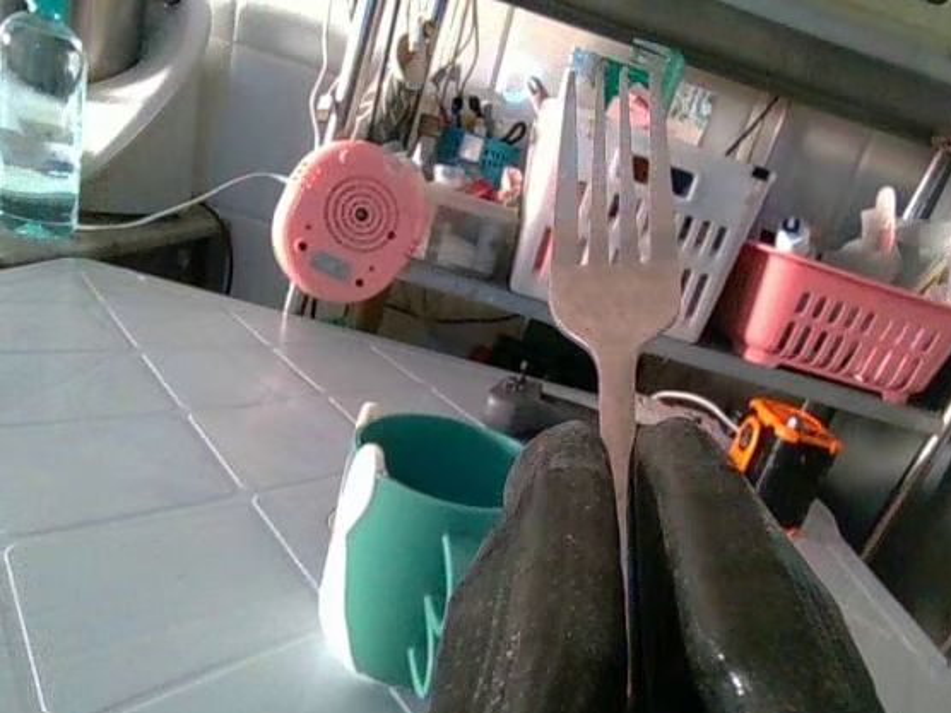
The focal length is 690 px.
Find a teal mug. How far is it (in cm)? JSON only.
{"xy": [413, 505], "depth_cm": 23.6}
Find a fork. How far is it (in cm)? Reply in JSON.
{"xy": [618, 300], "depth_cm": 11.8}
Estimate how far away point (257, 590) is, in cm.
30.4
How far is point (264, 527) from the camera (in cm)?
34.9
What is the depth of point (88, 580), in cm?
27.9
